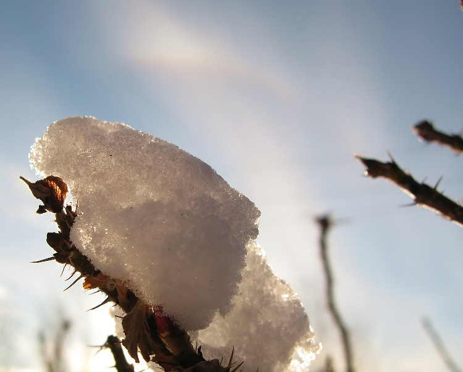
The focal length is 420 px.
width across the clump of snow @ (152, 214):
5.0 centimeters
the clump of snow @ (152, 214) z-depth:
13.7 centimeters
